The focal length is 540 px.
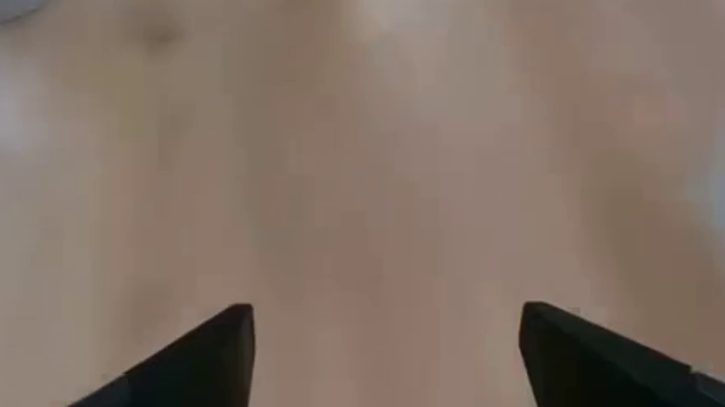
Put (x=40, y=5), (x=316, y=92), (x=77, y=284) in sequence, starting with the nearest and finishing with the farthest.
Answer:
(x=77, y=284)
(x=316, y=92)
(x=40, y=5)

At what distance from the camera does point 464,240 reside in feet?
1.014

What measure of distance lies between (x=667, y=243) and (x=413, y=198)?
0.141 m

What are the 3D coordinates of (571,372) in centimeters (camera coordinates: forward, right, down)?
(8.6, 3.4, 2.8)

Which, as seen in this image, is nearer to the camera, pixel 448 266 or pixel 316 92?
pixel 448 266

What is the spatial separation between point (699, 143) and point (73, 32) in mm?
472

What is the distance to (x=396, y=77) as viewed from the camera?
0.376 m

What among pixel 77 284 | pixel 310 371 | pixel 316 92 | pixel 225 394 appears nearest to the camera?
pixel 225 394

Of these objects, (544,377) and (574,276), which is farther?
(574,276)

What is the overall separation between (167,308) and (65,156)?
154 millimetres

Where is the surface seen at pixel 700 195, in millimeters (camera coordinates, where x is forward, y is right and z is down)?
(305, 189, -4)

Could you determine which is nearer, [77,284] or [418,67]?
[77,284]

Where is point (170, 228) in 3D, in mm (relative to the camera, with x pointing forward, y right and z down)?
(336, -123, 16)

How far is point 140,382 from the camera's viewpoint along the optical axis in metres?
0.066

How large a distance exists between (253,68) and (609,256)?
0.890 ft

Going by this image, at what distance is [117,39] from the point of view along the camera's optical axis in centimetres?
43.2

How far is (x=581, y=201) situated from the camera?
12.34 inches

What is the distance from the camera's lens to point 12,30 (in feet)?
1.495

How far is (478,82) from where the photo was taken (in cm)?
36.6

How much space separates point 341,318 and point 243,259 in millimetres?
72

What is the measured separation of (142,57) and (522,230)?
31.5 cm

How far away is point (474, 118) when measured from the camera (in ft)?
1.151

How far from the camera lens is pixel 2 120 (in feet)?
1.323
